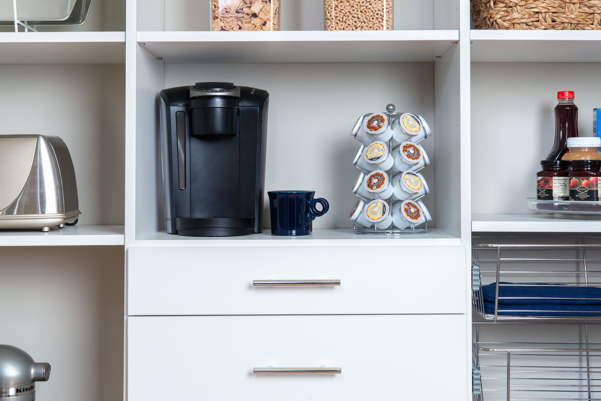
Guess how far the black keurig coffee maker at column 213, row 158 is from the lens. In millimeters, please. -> 1299 millimeters
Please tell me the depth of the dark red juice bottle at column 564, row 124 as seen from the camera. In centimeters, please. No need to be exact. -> 143 centimeters
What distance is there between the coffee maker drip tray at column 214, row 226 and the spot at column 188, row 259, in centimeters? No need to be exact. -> 11 centimeters
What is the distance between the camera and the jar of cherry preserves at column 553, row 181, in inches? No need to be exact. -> 52 inches
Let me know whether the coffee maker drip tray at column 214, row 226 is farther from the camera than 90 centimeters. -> yes
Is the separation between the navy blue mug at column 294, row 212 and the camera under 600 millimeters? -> no
